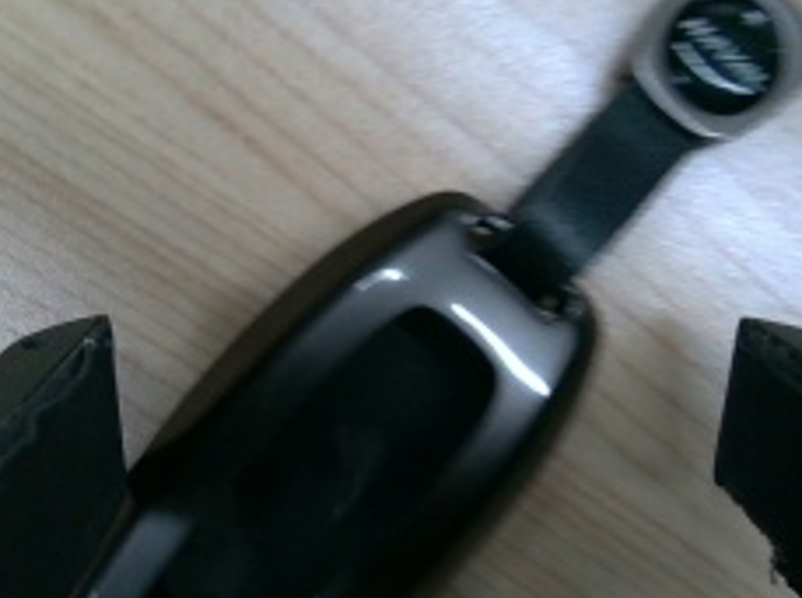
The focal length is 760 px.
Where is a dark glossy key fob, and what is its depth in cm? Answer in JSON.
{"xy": [372, 414], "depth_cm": 9.4}
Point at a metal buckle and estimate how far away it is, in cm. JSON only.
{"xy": [733, 43], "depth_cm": 9.6}
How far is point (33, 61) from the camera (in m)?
0.111
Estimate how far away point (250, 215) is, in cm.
11.1
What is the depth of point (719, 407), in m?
0.109
